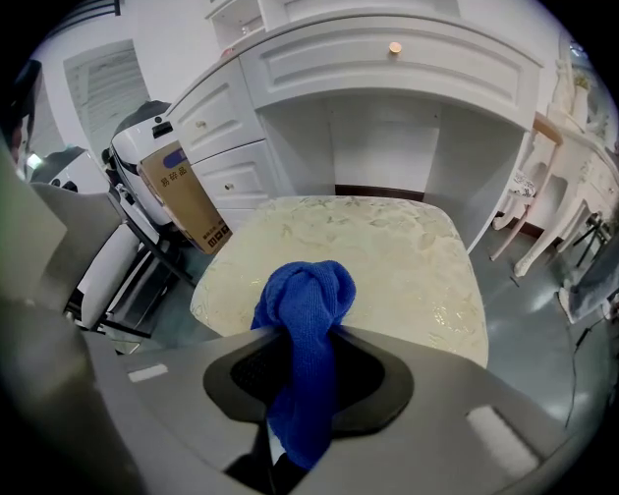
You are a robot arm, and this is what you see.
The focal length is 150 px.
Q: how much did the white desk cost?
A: Can't tell the desk's price from a photo.
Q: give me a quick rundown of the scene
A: The gripper is holding a blue cloth over a cream patterned seat, which sits in front of a white desk with drawers. There's a cardboard box with Chinese characters on the left near some chairs and equipment, and ornate pale furniture on the right.
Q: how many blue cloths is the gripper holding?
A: Just one blue cloth.
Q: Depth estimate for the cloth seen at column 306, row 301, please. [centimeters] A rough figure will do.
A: 9
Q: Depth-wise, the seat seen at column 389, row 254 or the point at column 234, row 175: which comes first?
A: seat seen at column 389, row 254
